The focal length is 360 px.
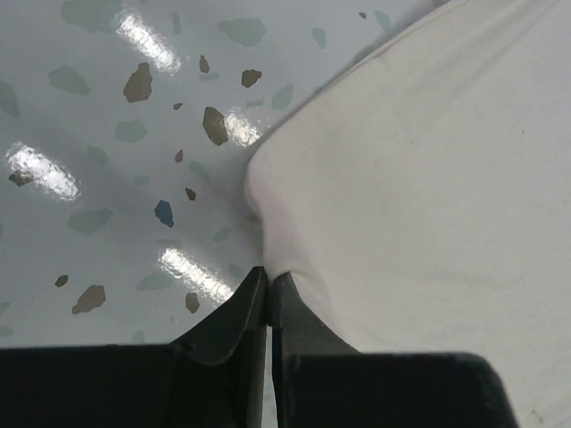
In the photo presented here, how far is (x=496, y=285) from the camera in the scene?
0.31 metres

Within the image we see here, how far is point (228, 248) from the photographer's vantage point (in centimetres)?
21.5

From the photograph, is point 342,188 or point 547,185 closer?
point 342,188

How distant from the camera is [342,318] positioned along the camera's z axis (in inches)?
10.34

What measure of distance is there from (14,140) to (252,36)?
128mm

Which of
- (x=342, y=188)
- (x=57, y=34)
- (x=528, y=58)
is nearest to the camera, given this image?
(x=57, y=34)

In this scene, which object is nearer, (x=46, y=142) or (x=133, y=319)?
(x=46, y=142)

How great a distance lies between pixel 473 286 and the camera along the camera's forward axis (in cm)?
29.6

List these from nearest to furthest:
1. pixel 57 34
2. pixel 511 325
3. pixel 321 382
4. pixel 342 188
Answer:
1. pixel 321 382
2. pixel 57 34
3. pixel 342 188
4. pixel 511 325

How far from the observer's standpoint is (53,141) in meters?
0.17

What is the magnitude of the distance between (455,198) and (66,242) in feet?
0.85

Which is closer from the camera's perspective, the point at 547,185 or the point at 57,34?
the point at 57,34

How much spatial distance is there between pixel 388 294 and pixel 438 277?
47mm

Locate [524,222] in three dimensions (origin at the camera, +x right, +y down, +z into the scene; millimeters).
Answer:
(205, 8, 299)

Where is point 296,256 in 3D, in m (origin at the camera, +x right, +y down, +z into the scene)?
(0.007, 0.028, 0.236)

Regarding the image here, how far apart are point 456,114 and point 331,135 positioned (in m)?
0.10

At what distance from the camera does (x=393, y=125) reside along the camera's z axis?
0.23m

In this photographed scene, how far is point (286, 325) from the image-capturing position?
0.09m

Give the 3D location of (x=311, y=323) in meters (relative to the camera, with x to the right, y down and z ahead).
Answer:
(0.007, 0.027, 0.088)

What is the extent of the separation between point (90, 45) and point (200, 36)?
52mm

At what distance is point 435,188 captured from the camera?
0.847ft

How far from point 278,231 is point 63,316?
12.9 centimetres

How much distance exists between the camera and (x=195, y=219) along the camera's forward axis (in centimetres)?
20.4
